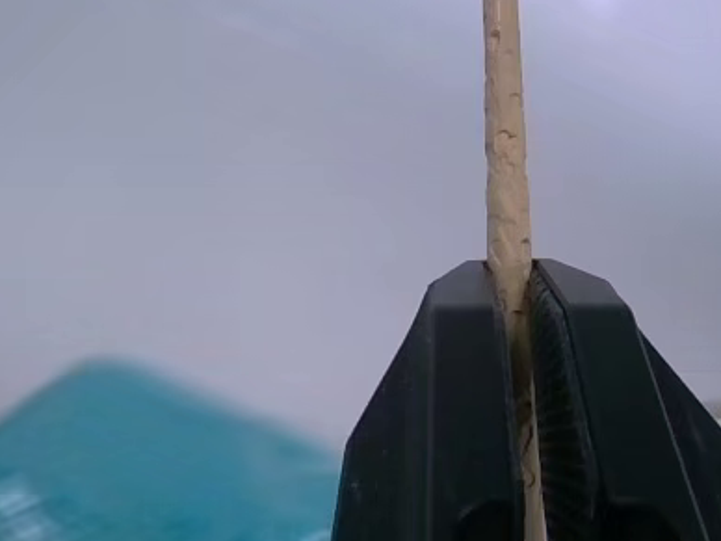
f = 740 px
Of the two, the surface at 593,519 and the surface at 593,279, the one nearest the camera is the surface at 593,519.
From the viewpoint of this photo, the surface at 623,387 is 6.7 cm away.
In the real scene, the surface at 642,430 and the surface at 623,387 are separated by 0.5 cm, point to point.
